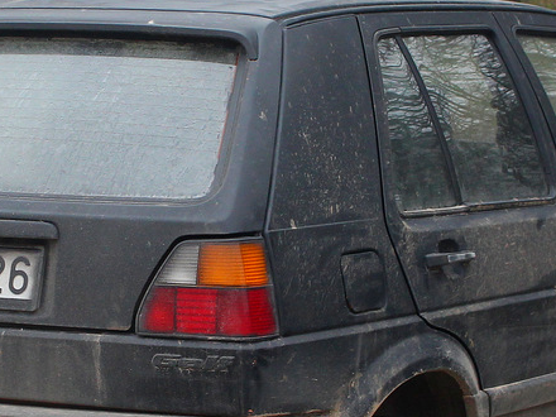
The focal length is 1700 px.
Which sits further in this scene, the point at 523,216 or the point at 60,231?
the point at 523,216

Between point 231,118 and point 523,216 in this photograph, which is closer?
point 231,118

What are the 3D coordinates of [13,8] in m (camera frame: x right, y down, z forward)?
(-0.69, -0.52, 4.47)

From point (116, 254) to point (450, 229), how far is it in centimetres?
103

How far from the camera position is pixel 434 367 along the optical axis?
421 cm

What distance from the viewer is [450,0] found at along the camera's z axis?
16.2 ft

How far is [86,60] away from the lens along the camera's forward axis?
4.19 metres

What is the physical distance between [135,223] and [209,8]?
2.39 ft

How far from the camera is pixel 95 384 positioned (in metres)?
3.77

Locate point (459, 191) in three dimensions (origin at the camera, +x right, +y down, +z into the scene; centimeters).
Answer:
(48, -4, 457)

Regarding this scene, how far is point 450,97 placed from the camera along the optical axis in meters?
4.74

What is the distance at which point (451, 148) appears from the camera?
463 cm

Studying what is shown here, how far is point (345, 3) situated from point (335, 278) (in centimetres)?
87

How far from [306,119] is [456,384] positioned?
868 mm

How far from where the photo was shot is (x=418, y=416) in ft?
14.8

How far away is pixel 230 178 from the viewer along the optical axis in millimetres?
3808

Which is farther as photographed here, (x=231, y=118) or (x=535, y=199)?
(x=535, y=199)

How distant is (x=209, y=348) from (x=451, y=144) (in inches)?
47.6

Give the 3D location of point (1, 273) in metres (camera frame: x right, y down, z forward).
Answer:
(-0.64, 0.15, 3.93)

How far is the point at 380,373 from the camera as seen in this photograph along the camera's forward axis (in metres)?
4.02

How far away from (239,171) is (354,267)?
0.41 m
